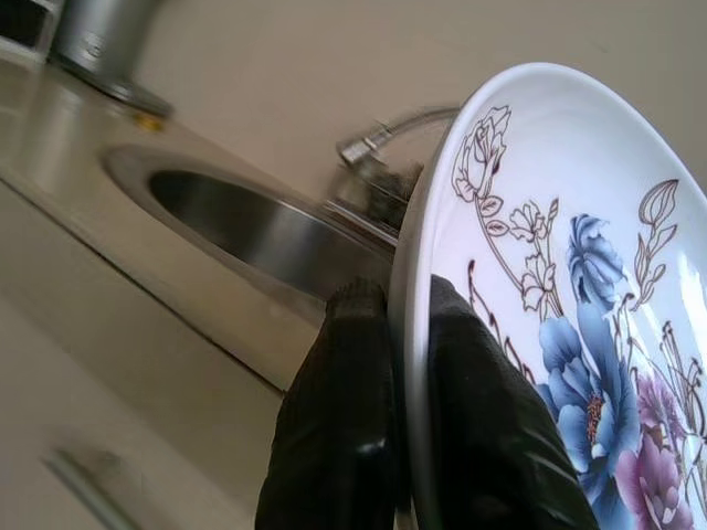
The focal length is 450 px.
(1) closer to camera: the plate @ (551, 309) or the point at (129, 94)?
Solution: The plate @ (551, 309)
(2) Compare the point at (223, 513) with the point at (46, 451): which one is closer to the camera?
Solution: The point at (223, 513)
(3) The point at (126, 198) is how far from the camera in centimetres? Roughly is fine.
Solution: 35 cm
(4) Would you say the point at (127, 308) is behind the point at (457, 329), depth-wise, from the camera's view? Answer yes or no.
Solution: Yes
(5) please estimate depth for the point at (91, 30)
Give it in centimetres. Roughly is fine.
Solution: 87 cm
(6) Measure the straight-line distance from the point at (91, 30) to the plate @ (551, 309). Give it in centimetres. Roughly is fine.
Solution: 103 cm
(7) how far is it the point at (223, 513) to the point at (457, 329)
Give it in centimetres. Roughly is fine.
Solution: 23 cm
